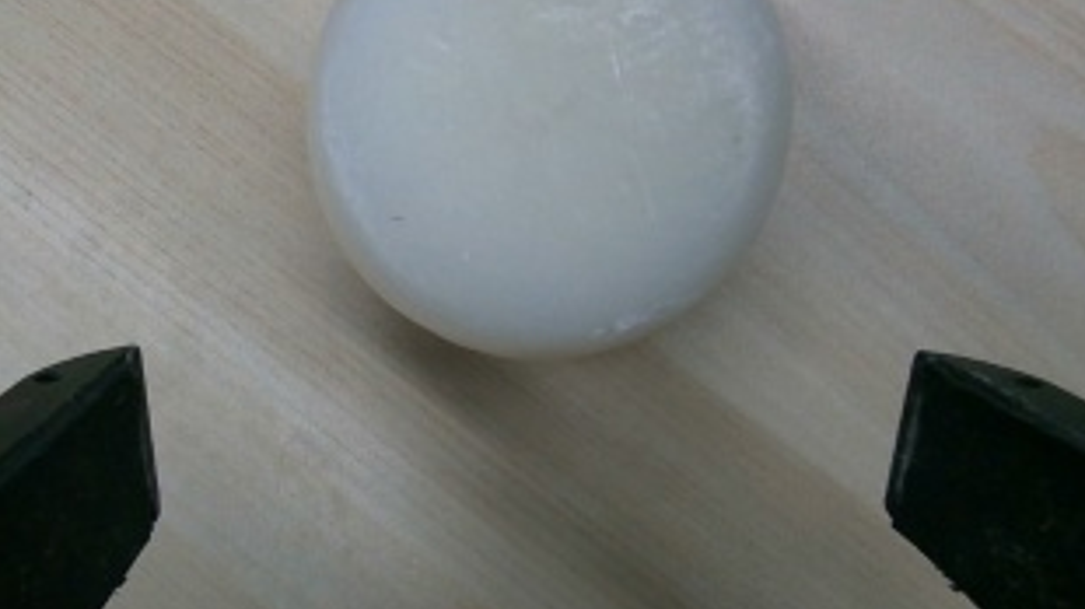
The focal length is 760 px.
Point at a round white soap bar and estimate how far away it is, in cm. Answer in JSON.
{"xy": [551, 106], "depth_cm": 9.2}
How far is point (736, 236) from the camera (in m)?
0.093
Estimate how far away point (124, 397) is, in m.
0.083
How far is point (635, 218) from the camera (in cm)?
9.2
